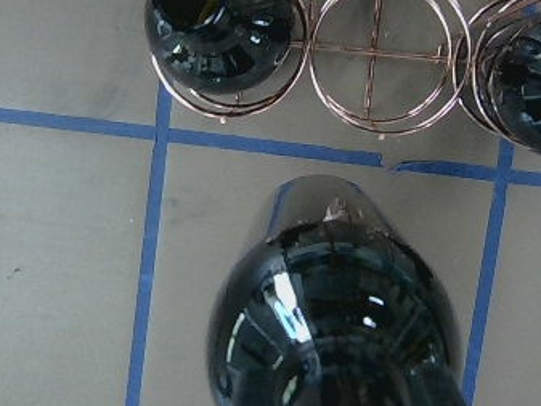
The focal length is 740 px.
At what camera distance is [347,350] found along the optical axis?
0.173 metres

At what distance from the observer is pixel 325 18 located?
49.0 cm

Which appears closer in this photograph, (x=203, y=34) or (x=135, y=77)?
(x=203, y=34)

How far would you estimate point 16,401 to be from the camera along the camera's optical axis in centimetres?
56.6

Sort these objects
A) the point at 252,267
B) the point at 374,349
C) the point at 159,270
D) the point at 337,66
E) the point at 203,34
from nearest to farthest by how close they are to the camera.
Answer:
the point at 374,349 → the point at 252,267 → the point at 203,34 → the point at 337,66 → the point at 159,270

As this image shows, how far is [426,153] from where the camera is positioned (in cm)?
50.8

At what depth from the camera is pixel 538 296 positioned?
0.525m

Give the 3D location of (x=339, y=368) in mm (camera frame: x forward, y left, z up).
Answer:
(163, -15, -35)

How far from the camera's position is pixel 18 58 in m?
0.512

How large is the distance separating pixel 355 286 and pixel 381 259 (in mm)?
13

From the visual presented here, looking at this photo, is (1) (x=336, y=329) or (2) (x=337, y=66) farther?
(2) (x=337, y=66)

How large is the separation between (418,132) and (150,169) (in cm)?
18.8

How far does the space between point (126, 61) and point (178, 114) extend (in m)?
0.051

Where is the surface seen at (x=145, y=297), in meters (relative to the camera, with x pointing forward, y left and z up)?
(0.543, 0.089, -0.067)

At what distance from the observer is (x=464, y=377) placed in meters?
0.541

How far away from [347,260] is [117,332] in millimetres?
378

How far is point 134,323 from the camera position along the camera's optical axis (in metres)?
0.548

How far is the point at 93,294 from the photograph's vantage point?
0.545m

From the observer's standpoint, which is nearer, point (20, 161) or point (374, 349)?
point (374, 349)

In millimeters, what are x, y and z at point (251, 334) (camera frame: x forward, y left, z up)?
(202, 5, -35)

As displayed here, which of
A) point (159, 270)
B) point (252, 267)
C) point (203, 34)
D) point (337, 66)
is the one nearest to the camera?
point (252, 267)

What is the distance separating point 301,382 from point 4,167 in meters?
0.424

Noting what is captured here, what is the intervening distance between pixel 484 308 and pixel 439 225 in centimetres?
6.9
